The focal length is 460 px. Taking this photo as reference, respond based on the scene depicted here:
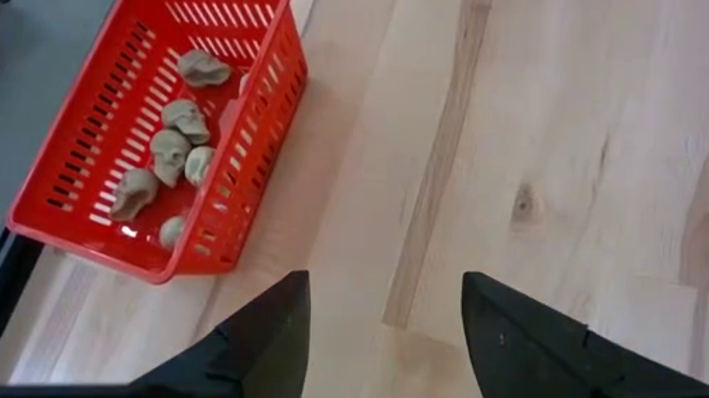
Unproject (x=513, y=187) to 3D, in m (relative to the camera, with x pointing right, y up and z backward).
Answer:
(0.072, 0.005, -0.209)

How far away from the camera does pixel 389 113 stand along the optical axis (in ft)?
0.80

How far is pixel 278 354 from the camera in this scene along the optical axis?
7.4 centimetres

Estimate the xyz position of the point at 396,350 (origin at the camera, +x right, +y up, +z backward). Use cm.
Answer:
(1.8, -6.7, -19.9)

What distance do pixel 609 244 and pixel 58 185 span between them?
0.879 feet

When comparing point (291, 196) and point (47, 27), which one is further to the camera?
point (47, 27)

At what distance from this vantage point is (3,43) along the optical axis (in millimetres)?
1961

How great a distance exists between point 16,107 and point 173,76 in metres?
1.95

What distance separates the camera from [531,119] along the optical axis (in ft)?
0.71

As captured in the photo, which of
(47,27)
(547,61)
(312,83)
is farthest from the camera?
(47,27)

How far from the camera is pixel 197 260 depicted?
20.0cm

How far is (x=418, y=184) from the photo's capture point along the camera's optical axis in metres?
0.22

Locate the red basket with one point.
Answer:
[88, 219]

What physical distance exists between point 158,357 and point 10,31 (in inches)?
93.71

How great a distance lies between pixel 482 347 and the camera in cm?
9.2

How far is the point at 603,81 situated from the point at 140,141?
25.1cm

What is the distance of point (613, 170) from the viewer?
198mm

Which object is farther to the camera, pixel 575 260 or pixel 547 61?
pixel 547 61
